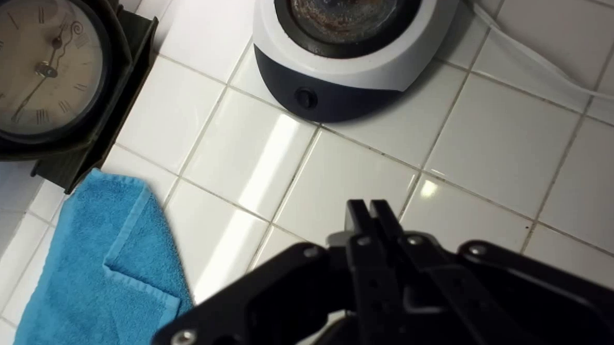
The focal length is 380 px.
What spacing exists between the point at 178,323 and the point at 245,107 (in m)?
0.342

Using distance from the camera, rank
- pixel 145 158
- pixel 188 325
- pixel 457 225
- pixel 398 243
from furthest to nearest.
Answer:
pixel 145 158, pixel 457 225, pixel 398 243, pixel 188 325

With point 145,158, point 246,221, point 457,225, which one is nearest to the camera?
point 457,225

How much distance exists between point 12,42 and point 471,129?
404 millimetres

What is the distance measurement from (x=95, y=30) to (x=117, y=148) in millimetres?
127

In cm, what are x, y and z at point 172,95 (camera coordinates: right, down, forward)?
(-15.1, -8.6, 42.6)

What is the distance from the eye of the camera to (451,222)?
0.363 m

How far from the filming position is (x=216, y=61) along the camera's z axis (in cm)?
42.6

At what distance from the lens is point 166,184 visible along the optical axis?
0.409 meters

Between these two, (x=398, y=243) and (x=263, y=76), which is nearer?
(x=398, y=243)

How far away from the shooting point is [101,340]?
0.386m

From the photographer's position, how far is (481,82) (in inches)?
15.11

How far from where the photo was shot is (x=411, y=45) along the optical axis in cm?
34.2

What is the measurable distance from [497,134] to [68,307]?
1.552 ft

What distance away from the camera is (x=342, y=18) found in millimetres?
357

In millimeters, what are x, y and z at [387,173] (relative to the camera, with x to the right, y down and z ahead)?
(80, 1, 380)

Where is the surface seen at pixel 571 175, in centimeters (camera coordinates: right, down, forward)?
(24.6, 0.2, 35.8)

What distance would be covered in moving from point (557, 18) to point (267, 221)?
13.93 inches

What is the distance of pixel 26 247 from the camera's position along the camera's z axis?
16.62 inches

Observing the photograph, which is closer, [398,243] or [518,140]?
[398,243]

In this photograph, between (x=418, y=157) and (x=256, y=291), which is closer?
(x=256, y=291)

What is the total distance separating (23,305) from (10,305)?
16mm

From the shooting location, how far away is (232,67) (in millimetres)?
422
